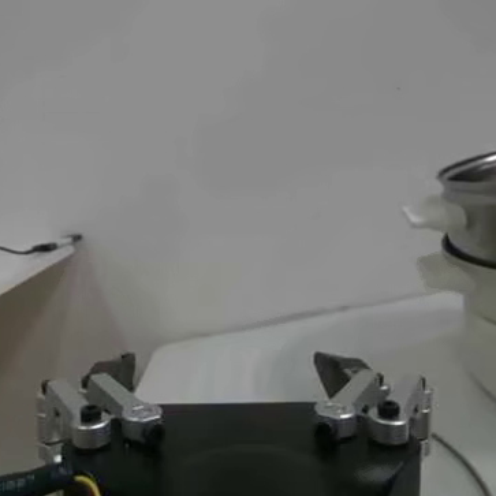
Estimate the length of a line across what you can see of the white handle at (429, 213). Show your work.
True span ≈ 5.5 cm
Opposite edges: (405, 213), (465, 213)
Apparent span = 465 - 405 = 60 px
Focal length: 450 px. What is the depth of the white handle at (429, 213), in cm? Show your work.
Distance = focal length · true span / apparent span = 450 · 5.5 / 60 = 41.2 cm
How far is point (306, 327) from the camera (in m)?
0.707
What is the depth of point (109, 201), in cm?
75.4
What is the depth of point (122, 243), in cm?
76.7
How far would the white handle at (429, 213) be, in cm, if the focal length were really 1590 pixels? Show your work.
Distance = focal length · true span / apparent span = 1590 · 5.5 / 60 = 145.8 cm
